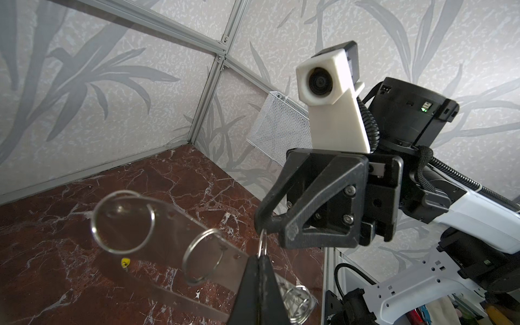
Q: How much more must the gripper move forward for its fingers to be level with the small yellow-tagged key seen at <125, 262>?
A: Around 19.2 cm forward.
Q: Work out how far left or right the small yellow-tagged key seen at <125, 262> is from the claw.
A: Roughly 27.4 cm left for the small yellow-tagged key seen at <125, 262>.
